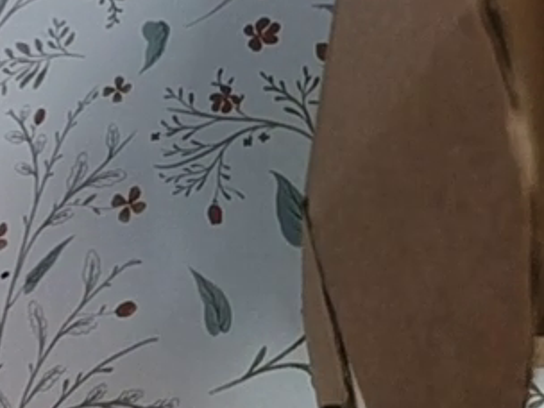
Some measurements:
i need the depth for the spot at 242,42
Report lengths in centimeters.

26.0 centimeters

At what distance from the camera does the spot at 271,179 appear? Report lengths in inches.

9.2 inches

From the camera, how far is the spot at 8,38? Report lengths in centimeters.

28.2 centimeters

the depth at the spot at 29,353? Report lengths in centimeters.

22.2 centimeters

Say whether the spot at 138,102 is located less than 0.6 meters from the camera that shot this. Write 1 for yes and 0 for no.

1

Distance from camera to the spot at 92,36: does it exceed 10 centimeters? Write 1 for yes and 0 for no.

1

